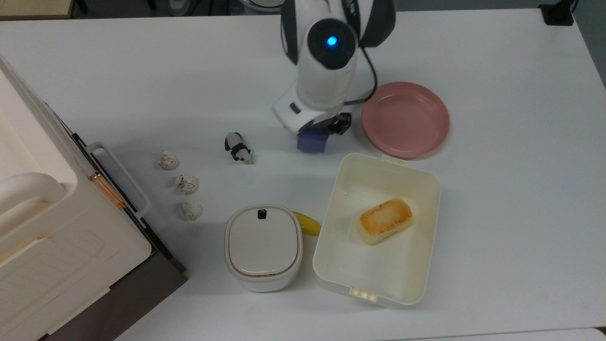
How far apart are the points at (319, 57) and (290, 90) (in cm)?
14.2
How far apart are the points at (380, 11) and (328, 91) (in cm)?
14.6
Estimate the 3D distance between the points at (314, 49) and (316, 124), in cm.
21.4
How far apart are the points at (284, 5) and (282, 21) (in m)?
0.026
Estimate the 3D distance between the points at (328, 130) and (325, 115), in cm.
12.9
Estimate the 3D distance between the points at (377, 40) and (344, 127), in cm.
20.7
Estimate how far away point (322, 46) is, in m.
0.575
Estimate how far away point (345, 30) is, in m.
0.582
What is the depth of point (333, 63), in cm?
57.7
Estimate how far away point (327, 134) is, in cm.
88.7
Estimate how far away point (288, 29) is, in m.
0.635
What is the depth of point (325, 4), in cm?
62.3
